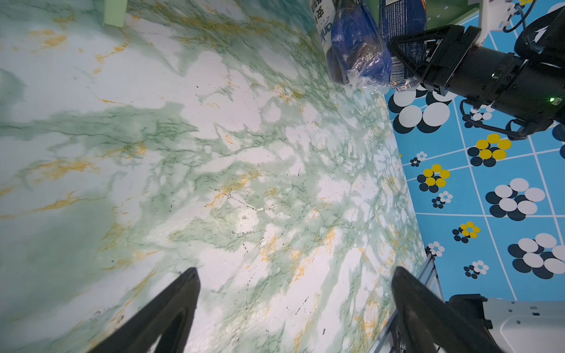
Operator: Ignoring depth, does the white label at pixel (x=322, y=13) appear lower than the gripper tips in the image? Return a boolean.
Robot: false
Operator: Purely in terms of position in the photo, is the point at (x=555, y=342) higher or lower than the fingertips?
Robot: lower
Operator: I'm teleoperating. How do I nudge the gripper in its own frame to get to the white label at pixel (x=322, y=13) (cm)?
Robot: 3 right, 12 up, 14 forward
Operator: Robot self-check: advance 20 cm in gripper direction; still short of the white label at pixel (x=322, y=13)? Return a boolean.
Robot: false
